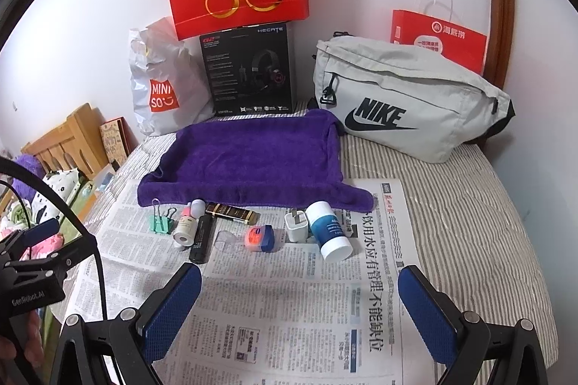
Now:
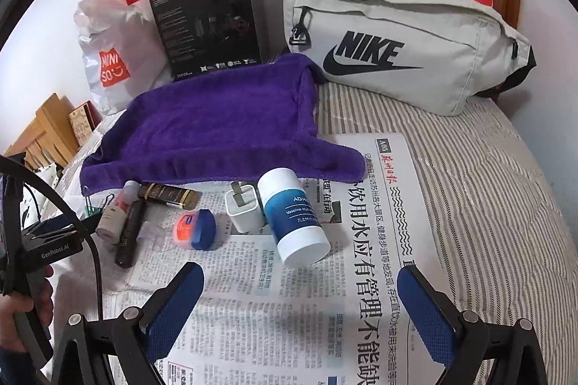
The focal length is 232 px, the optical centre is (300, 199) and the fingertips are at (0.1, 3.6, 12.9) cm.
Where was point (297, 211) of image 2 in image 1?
[334, 228]
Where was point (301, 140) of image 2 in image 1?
[334, 184]
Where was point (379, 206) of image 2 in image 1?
[381, 228]
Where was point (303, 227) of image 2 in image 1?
[337, 237]
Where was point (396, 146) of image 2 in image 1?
[394, 188]
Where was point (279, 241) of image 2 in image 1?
[322, 246]
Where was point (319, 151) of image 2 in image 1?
[345, 191]
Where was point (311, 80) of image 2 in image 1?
[336, 134]
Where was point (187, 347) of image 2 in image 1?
[257, 314]
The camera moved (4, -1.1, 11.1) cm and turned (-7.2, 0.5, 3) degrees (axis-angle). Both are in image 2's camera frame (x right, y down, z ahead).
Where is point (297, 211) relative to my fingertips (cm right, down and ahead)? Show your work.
Match in image 1: (334, 228)
Lens distortion: small
Corrected for the turn = (334, 228) rotated by (7.2, -0.5, -3) degrees = (332, 197)
Disparity in x = 332 - 297 = 35 px
Pixels from centre = 332 - 300 = 32 px
Depth = (focal length × move right - pixels from centre × move ahead) / disparity = (232 × 4 - 32 × 11.1) / 35 = (928 - 355.2) / 35 = 572.8 / 35 = 16.4 cm
Right of the camera = (x - centre x) × depth / focal length = (297 - 300) × 16.4 / 232 = -0.2 cm
Down from the camera = (y - centre y) × depth / focal length = (211 - 199) × 16.4 / 232 = 0.8 cm
Offset = (right, down, depth) - fingertips = (-0.2, 0.8, 16.4) - (0.1, 3.6, 12.9) = (-0.3, -2.8, 3.5) cm
If I closed now, would that point be between the fingertips? no
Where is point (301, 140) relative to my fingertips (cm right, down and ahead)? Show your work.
Match in image 1: (334, 184)
Lens distortion: small
Corrected for the turn = (334, 184) rotated by (7.2, -0.5, -3) degrees = (331, 153)
Disparity in x = 331 - 301 = 30 px
Pixels from centre = 331 - 300 = 31 px
Depth = (focal length × move right - pixels from centre × move ahead) / disparity = (232 × 4 - 31 × 11.1) / 30 = (928 - 344.1) / 30 = 583.9 / 30 = 19.5 cm
Right of the camera = (x - centre x) × depth / focal length = (301 - 300) × 19.5 / 232 = 0.1 cm
Down from the camera = (y - centre y) × depth / focal length = (140 - 199) × 19.5 / 232 = -5.0 cm
Offset = (right, down, depth) - fingertips = (0.1, -5.0, 19.5) - (0.1, 3.6, 12.9) = (0.0, -8.6, 6.6) cm
If I closed now, would that point be between the fingertips? no
